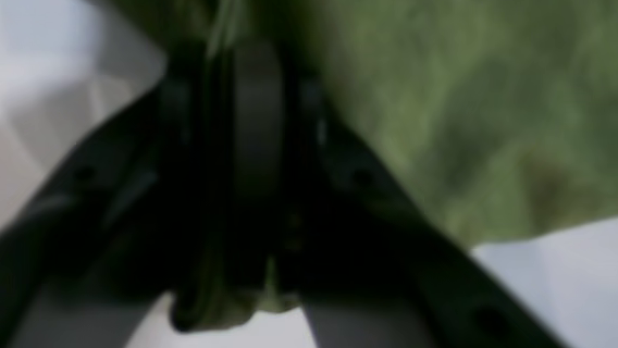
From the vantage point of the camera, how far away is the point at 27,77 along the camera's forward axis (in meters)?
0.111

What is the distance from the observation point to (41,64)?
111mm

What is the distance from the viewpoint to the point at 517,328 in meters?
0.066

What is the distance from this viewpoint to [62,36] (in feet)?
0.364

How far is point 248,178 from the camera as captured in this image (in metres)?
0.092

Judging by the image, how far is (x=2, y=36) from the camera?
11.0 centimetres

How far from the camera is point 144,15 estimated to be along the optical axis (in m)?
0.107

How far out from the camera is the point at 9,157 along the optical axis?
11.1cm

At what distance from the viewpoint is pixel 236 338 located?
0.119 meters
